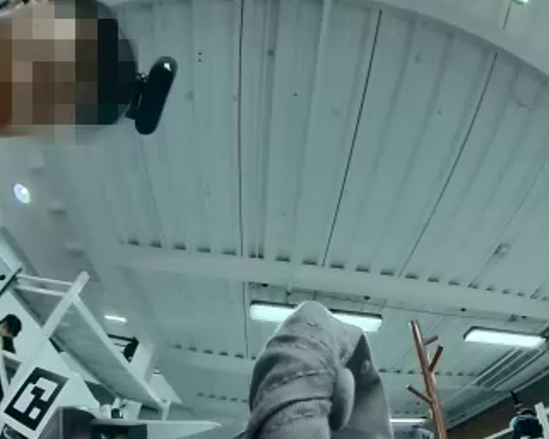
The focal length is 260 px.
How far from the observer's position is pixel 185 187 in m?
1.892

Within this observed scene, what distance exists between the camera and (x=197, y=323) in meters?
2.856

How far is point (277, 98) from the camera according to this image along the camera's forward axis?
4.948ft

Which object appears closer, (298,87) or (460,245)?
(298,87)

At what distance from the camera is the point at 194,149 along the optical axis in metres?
1.736

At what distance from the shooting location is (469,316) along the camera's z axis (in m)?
2.220

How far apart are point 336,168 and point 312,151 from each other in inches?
7.63

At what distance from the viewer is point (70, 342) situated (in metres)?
1.446

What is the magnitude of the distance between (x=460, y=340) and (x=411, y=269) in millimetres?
1557

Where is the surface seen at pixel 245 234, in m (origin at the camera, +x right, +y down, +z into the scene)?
(-0.232, 0.119, 2.061)

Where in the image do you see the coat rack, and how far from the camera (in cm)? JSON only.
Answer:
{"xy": [431, 393], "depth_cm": 54.4}

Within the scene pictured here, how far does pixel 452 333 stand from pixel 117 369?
11.257 feet

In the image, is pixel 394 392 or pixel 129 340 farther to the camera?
pixel 129 340

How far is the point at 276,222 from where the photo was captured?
6.456 ft

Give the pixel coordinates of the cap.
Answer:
[303,359]

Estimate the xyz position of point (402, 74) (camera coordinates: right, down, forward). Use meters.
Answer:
(0.690, -0.841, 1.326)

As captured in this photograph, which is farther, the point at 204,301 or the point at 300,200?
the point at 204,301

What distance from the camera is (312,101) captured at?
4.865ft

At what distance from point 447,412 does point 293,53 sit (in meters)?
6.149
